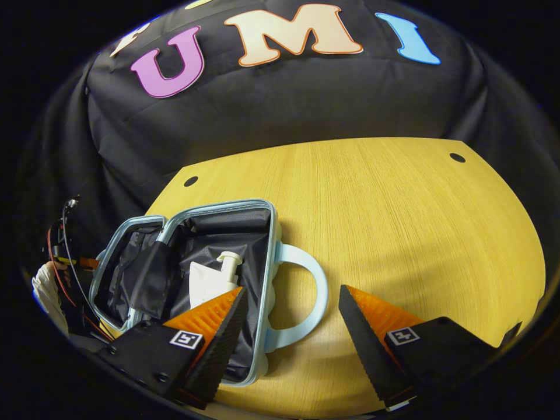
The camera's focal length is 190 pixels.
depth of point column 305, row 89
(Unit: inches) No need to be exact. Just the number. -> 19
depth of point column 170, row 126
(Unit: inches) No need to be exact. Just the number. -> 24
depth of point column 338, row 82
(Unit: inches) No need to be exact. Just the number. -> 18
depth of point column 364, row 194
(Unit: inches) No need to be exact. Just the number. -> 14
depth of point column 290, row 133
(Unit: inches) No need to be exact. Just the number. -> 25
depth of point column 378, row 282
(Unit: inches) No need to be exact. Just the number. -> 9
